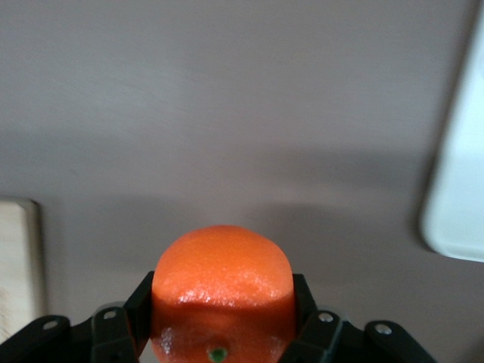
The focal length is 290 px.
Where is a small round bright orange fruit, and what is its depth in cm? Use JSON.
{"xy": [224, 308], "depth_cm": 12.2}
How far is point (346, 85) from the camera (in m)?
0.25
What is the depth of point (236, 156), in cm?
26.0
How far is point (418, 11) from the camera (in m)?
0.24
